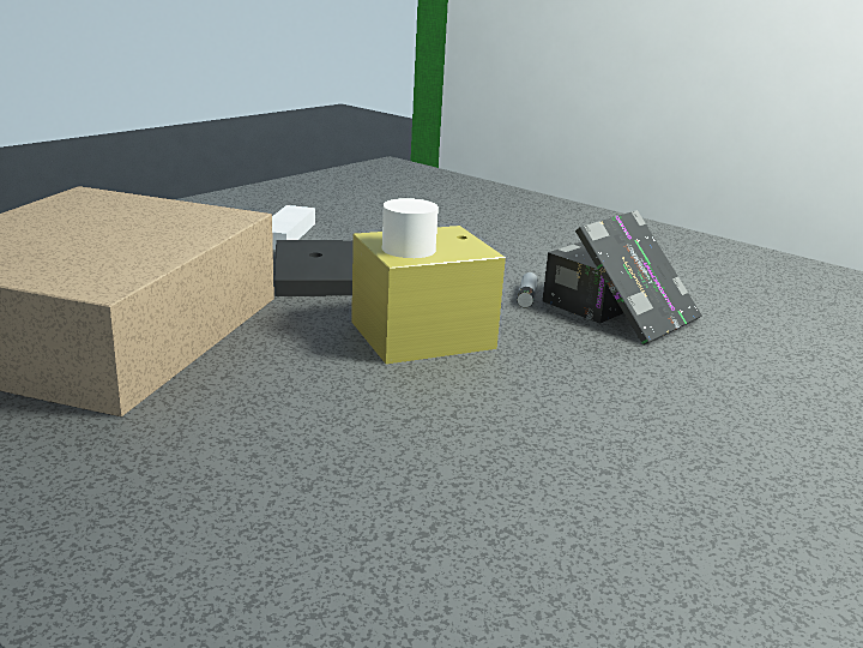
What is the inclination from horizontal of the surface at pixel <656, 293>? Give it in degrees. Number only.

44

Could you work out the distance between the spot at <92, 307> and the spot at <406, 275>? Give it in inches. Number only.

7.9

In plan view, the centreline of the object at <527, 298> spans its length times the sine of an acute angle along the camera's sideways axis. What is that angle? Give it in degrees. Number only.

9

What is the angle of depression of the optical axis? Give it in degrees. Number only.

24

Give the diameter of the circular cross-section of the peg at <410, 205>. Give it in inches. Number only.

1.5

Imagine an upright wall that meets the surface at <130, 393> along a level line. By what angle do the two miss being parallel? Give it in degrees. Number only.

0

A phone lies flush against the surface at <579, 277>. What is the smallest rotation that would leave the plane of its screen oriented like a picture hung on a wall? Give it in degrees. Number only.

0

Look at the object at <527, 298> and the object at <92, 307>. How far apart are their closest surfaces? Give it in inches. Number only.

7.9

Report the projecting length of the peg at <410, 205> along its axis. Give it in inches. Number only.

1.3

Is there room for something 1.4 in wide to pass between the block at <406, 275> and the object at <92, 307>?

Yes

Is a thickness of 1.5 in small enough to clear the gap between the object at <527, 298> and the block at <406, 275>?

Yes

